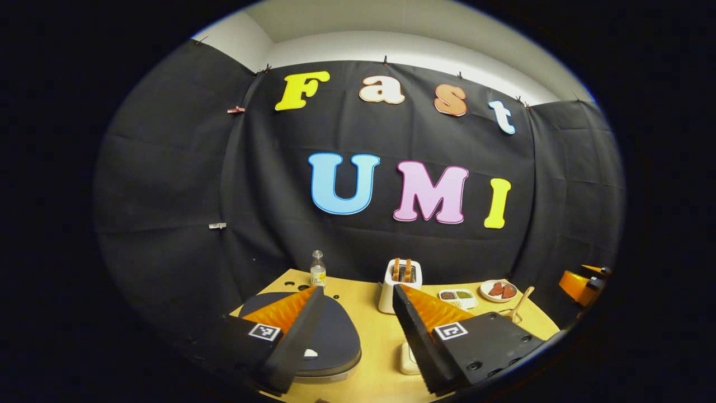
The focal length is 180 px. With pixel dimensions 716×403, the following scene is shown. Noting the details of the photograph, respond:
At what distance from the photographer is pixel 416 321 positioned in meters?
0.08

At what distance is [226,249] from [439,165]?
1220 millimetres

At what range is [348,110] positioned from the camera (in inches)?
30.75

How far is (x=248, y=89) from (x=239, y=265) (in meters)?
1.24

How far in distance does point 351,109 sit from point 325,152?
285mm

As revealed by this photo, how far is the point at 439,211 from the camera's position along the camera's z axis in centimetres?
76.9

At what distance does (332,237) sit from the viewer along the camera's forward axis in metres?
0.80

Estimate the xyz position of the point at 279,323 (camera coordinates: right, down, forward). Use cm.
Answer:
(-4.6, 7.9, 7.5)

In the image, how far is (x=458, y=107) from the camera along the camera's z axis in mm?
677

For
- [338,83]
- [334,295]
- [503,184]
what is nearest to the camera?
[334,295]

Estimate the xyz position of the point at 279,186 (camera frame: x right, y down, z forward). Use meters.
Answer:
(-0.381, -0.104, 0.813)

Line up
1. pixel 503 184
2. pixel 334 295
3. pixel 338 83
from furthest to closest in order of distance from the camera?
pixel 338 83, pixel 503 184, pixel 334 295

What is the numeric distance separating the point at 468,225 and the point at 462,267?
247 millimetres

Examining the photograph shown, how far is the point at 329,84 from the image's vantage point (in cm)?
78.4

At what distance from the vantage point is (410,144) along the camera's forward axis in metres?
0.77

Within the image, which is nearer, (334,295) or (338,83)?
(334,295)

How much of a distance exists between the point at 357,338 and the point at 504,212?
3.073ft

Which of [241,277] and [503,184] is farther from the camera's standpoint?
[241,277]

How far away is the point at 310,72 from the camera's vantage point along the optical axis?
2.541 ft

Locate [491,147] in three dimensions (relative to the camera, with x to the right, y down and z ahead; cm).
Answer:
(69.6, -33.8, 68.9)

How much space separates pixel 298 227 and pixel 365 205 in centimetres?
33.4

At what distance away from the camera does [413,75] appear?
70.6 centimetres

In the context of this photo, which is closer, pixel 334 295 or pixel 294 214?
pixel 334 295
